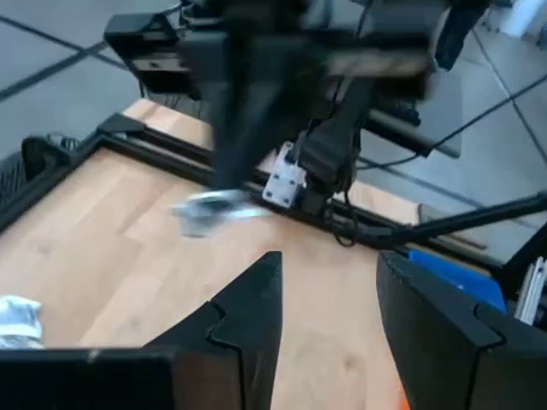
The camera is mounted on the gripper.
Does the TCP fall short of the small white packet near [15, 330] after 110 mm along its heading? Return a boolean.
=> True
